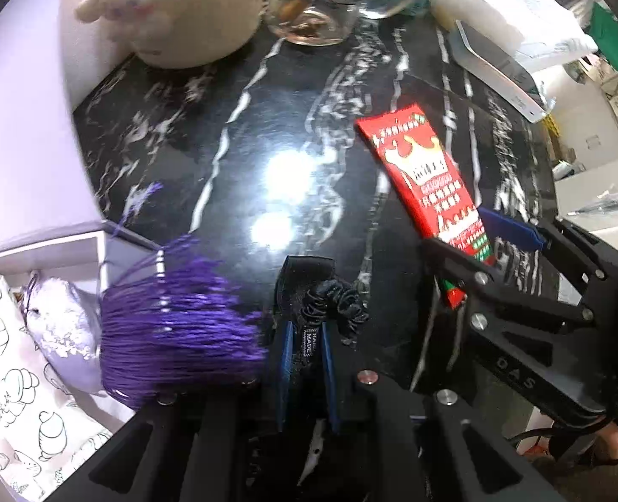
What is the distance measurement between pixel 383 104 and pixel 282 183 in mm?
100

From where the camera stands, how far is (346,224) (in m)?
0.144

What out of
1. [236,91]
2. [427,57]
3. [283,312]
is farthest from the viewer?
[427,57]

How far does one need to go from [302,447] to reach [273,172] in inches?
6.35

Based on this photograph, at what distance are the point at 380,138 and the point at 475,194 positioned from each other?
0.091 metres

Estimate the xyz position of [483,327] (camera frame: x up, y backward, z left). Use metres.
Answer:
(-0.032, -0.090, -0.075)

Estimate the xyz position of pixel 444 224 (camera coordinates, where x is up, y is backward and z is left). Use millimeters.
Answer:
(17, -150, -87)

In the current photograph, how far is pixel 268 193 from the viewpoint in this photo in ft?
0.448

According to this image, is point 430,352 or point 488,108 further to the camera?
point 488,108

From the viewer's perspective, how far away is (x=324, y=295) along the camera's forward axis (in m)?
0.119

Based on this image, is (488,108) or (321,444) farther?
(488,108)

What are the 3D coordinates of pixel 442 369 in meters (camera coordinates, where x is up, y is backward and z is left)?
(-0.080, -0.148, -0.091)

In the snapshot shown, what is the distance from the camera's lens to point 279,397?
67 millimetres

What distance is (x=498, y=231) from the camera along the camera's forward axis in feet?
0.477

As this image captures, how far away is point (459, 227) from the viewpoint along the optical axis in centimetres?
15.2

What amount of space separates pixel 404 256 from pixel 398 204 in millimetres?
32

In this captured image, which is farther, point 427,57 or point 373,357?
point 427,57

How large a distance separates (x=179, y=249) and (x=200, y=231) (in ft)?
0.047

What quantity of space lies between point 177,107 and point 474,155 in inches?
8.97

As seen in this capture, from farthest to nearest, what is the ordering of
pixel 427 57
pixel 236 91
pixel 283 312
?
1. pixel 427 57
2. pixel 236 91
3. pixel 283 312

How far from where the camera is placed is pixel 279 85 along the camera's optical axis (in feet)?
0.482

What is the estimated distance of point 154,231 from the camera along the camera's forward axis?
121 mm

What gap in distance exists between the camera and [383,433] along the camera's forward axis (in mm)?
49
